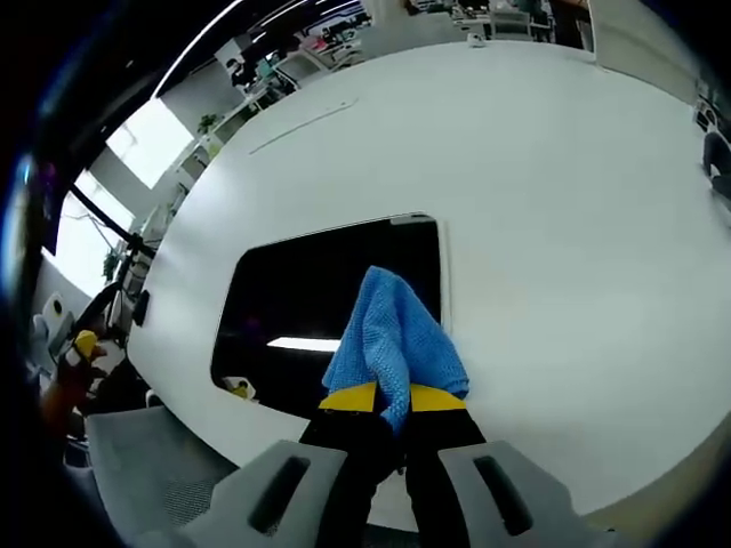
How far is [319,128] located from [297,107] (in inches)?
12.79

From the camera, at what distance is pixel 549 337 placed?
11.2 cm

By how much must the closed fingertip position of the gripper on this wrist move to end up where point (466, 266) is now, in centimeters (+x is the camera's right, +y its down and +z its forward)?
(4.7, -6.3, 2.5)

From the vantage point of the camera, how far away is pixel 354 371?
10.7 cm

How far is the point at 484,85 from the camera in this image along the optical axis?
274mm

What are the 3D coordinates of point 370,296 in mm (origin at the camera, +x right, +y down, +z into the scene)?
(-4, 9, 123)

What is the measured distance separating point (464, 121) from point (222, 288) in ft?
1.180

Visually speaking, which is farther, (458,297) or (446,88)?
(446,88)

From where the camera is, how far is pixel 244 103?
2382mm

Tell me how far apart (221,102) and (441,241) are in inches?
211.46

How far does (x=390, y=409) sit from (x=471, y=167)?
20.6cm

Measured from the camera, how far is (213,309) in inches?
9.48

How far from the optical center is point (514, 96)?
235mm

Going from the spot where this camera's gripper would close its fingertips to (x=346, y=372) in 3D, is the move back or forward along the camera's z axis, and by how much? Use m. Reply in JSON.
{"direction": "back", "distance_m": 0.019}

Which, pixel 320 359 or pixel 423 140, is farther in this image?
pixel 423 140

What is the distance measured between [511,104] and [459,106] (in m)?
0.075

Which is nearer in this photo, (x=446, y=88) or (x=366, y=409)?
(x=366, y=409)

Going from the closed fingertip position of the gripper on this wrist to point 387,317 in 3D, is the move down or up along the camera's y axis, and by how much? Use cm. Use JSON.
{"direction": "up", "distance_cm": 3.7}

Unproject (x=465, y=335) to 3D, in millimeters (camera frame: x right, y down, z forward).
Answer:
(51, 34, 134)

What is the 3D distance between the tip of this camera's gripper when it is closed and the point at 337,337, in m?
0.054

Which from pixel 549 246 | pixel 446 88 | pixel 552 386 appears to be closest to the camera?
pixel 552 386

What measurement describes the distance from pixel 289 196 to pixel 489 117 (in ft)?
0.896

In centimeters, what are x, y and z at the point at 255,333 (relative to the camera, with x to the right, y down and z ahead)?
(-11.0, 5.0, 19.1)

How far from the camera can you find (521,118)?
0.207 meters

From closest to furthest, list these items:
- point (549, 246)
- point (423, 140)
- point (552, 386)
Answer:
point (552, 386)
point (549, 246)
point (423, 140)

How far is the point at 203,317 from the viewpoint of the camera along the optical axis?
0.244m

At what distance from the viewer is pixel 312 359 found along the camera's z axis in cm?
16.0
